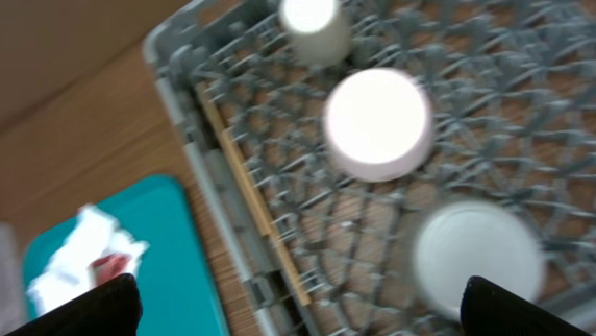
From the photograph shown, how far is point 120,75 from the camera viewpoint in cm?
55.8

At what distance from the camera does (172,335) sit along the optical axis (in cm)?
43.8

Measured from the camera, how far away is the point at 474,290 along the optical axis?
0.09 metres

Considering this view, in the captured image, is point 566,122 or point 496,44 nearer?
point 566,122

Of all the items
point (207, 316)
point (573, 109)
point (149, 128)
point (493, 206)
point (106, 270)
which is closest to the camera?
point (493, 206)

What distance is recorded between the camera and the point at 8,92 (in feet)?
1.80

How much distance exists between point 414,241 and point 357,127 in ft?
0.39

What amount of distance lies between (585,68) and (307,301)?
0.39 meters

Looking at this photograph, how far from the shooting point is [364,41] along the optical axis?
0.42 meters

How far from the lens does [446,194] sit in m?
0.37

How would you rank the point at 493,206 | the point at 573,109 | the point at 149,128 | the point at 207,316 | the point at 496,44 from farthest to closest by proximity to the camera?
the point at 149,128 > the point at 207,316 > the point at 496,44 > the point at 573,109 > the point at 493,206

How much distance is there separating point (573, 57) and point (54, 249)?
73.4 cm

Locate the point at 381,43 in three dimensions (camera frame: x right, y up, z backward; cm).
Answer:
(10.5, 15.5, -42.1)

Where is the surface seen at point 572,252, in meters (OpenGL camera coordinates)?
(0.267, -0.082, -0.324)

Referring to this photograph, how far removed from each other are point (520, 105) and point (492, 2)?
128 mm

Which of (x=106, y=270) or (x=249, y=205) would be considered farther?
(x=106, y=270)

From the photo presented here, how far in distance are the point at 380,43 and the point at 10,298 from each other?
0.66 metres

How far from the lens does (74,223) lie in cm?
50.6

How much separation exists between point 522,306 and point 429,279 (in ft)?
0.75

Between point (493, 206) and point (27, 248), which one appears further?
point (27, 248)

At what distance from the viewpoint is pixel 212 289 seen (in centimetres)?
43.2

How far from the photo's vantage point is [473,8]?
402mm

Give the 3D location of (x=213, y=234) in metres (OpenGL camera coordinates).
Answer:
(-0.113, -0.088, -0.452)
